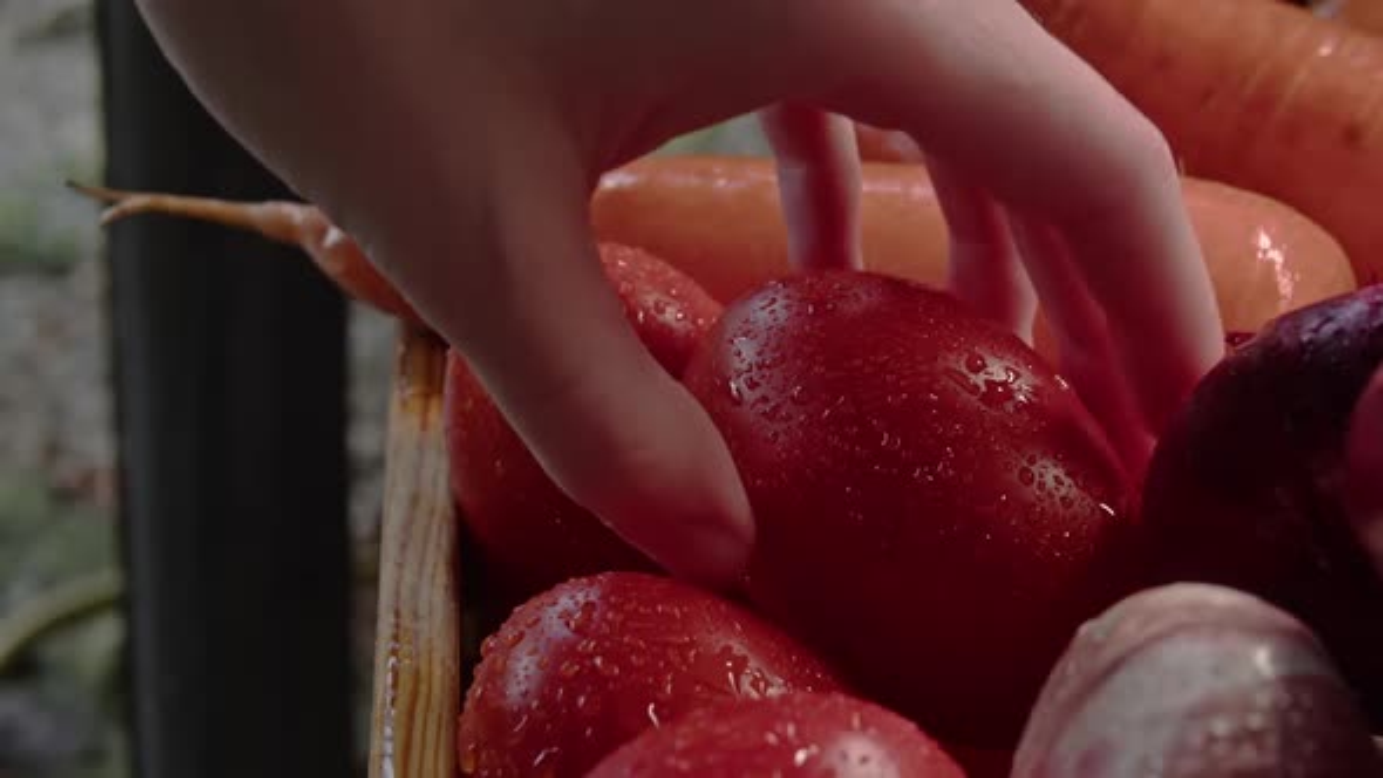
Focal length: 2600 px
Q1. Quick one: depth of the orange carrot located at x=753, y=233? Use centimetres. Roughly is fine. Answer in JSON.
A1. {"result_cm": 44}

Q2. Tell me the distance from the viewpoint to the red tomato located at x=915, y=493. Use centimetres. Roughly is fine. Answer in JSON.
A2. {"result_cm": 31}

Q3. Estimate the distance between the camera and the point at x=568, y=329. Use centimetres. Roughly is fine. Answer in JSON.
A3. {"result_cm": 29}

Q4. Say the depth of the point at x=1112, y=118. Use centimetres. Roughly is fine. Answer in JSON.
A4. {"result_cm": 31}

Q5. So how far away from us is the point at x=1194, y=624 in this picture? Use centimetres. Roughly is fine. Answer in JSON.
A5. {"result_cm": 26}

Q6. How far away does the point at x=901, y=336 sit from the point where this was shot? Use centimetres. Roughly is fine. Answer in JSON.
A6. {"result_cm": 32}

